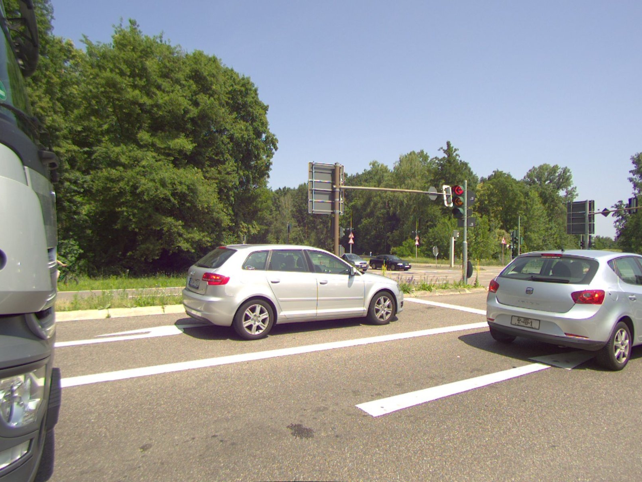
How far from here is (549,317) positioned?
5.10 metres

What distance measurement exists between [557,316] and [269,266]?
14.0 feet

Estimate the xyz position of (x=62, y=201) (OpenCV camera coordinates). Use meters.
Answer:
(-15.58, -2.26, 23.09)

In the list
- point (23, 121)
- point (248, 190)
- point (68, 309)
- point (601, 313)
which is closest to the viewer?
point (23, 121)

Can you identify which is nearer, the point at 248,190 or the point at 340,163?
the point at 340,163

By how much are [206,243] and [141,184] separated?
366 inches

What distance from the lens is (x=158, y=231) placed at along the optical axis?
83.8ft

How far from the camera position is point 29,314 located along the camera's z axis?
6586 mm

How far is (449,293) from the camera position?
38.7ft

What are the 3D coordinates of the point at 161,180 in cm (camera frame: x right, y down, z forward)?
(-812, -296, 1976)

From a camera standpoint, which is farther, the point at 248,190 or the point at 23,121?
the point at 248,190

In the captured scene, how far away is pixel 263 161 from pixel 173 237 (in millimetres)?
12611

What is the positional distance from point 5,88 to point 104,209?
25784mm

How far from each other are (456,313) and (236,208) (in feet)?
87.5

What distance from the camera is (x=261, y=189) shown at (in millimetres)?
38049

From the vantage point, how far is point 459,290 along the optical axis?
1257cm

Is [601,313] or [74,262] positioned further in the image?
[74,262]

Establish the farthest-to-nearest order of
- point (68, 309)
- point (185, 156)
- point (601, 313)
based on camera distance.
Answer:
point (185, 156), point (68, 309), point (601, 313)

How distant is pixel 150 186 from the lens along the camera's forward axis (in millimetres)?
19314

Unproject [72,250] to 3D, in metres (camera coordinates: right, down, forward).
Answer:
(-14.00, 0.51, 21.54)

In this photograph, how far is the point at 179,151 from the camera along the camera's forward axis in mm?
25875

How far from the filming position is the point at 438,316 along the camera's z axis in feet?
26.2

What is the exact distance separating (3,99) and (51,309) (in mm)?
6403
